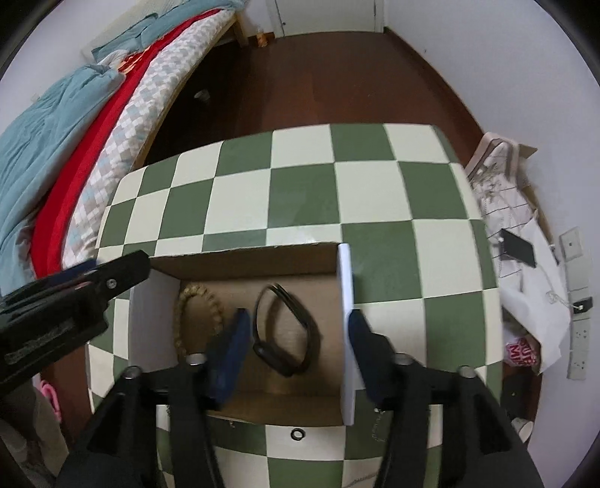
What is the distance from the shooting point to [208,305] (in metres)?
0.216

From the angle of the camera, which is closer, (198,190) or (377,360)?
(377,360)

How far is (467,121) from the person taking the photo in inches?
28.74

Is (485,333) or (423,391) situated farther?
(485,333)

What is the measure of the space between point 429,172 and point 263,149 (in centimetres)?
20.7

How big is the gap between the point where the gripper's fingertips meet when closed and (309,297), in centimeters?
7.7

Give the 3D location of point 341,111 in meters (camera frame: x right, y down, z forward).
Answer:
(0.189, -0.630, 0.864)

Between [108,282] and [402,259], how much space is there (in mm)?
226

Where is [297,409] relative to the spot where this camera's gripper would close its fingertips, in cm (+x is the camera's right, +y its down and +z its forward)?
(-0.2, 7.9, 1.6)

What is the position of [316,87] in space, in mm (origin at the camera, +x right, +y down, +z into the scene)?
(91, -846, 946)

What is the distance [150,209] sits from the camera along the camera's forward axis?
275 millimetres

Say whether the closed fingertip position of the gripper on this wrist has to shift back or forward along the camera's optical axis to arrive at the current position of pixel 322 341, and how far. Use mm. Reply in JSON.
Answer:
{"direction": "forward", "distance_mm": 64}

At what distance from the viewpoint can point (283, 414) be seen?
13.4cm

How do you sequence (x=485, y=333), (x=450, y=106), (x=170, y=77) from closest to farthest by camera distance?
(x=485, y=333), (x=170, y=77), (x=450, y=106)

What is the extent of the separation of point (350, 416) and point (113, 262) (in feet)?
0.515

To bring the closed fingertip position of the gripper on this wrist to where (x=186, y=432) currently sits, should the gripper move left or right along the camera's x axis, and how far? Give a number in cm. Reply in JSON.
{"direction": "left", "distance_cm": 2.9}

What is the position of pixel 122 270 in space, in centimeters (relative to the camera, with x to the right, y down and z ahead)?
(-9.3, 0.8, 9.6)

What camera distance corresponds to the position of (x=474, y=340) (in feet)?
0.549

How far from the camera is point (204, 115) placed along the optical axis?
3.294ft

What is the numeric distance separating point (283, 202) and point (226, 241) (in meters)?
0.074

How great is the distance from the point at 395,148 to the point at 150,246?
1.089 feet

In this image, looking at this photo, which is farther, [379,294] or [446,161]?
[446,161]

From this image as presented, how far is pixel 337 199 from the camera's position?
234mm

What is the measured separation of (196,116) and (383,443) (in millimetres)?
1428

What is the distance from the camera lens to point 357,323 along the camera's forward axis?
9.9 cm

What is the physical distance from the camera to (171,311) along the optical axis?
0.689 ft

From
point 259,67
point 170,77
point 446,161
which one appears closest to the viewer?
point 446,161
